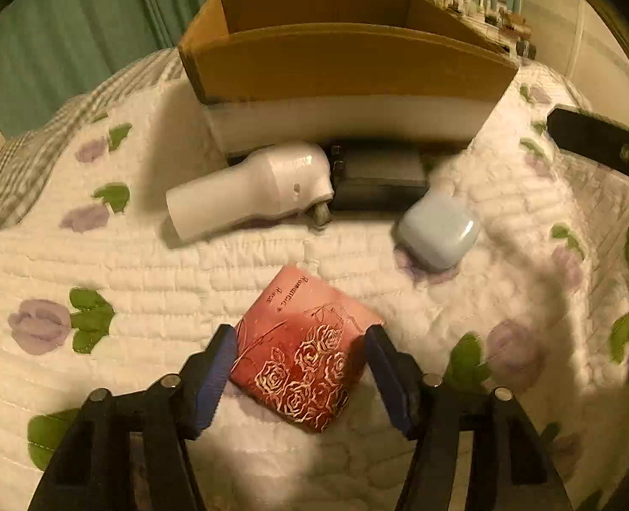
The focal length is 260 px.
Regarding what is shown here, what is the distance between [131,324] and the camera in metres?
0.106

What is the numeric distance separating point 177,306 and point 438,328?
13.9cm

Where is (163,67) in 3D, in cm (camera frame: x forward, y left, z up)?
(25.2, 20.8, 27.1)

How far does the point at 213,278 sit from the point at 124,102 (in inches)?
10.37

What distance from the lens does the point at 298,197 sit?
0.134 m

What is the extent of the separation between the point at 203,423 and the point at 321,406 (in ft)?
0.169

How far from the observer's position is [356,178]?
0.462 feet

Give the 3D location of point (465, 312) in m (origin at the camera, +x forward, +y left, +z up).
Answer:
(0.130, -0.087, -0.032)

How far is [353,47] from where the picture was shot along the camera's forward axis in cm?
9.2

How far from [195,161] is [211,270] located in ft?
0.310

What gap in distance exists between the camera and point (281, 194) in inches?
5.19

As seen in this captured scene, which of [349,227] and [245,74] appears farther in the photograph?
[349,227]

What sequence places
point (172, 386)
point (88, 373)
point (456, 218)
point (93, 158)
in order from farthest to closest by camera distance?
point (93, 158) > point (456, 218) > point (88, 373) > point (172, 386)

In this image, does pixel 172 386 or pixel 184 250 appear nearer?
pixel 172 386

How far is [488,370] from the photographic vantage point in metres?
0.109

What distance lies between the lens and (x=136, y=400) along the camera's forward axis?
0.060 m

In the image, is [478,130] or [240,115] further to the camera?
[478,130]

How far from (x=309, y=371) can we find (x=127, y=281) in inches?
4.30

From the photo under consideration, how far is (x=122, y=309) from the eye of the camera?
10.8cm

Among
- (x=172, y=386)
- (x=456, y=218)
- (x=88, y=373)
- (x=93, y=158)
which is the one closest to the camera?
(x=172, y=386)

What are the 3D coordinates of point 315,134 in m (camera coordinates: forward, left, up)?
(0.143, -0.002, 0.072)

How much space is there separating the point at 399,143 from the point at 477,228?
0.240 feet

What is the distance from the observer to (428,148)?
0.174 m
